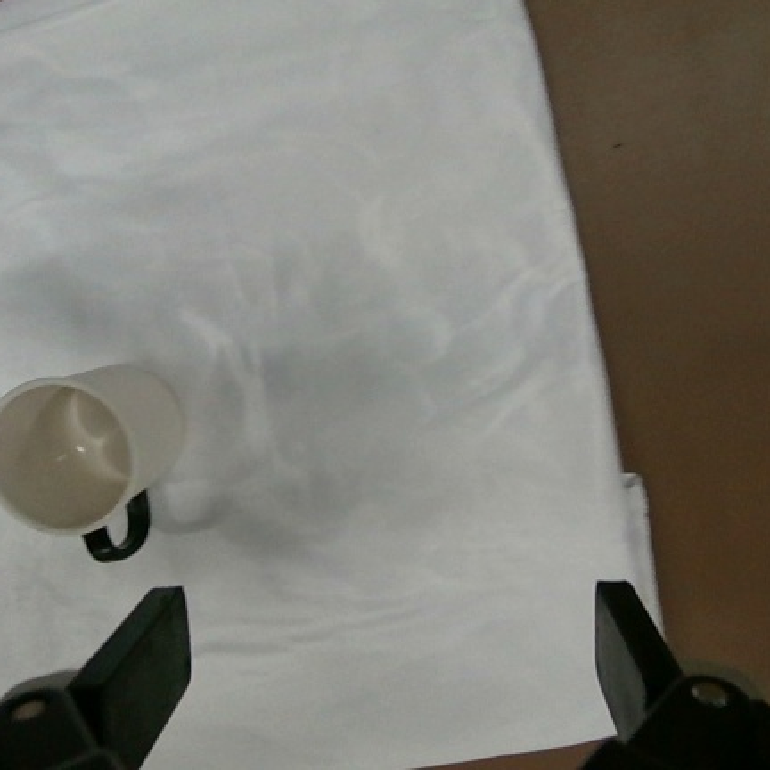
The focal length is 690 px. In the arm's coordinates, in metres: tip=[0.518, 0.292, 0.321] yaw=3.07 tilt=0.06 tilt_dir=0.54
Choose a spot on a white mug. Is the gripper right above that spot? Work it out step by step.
White mug: at (75, 448)
Going straight down, the gripper lands at: (442, 364)
Error right in the image ≈ -0.243 m
Error up in the image ≈ -0.050 m
Image right, in the arm's axes = (cos(yaw), sin(yaw)) = (cos(3.07), sin(3.07)) = (-0.997, 0.072)
Image up, in the arm's axes = (-sin(yaw), cos(yaw)) = (-0.072, -0.997)
Move = error right · image right + error up · image up = -0.243 · (-0.997, 0.072) + (-0.050) · (-0.072, -0.997) = (0.246, 0.032) m
Goal = tip + move = (0.518, 0.292) + (0.246, 0.032) = (0.764, 0.324) m
Distance to move = √(0.246² + 0.032²) = 0.248 m
Lined up (within 0.02 m)? 0.248 ≥ 0.02, so no
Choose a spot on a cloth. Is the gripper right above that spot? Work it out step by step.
Cloth: at (243, 159)
Going straight down, the gripper lands at: (442, 364)
Error right in the image ≈ -0.129 m
Error up in the image ≈ 0.137 m
Image right, in the arm's axes = (cos(yaw), sin(yaw)) = (cos(3.07), sin(3.07)) = (-0.997, 0.072)
Image up, in the arm's axes = (-sin(yaw), cos(yaw)) = (-0.072, -0.997)
Move = error right · image right + error up · image up = -0.129 · (-0.997, 0.072) + 0.137 · (-0.072, -0.997) = (0.119, -0.146) m
Goal = tip + move = (0.518, 0.292) + (0.119, -0.146) = (0.637, 0.146) m
Distance to move = √(0.119² + (-0.146)²) = 0.188 m
Lined up (within 0.02 m)? 0.188 ≥ 0.02, so no
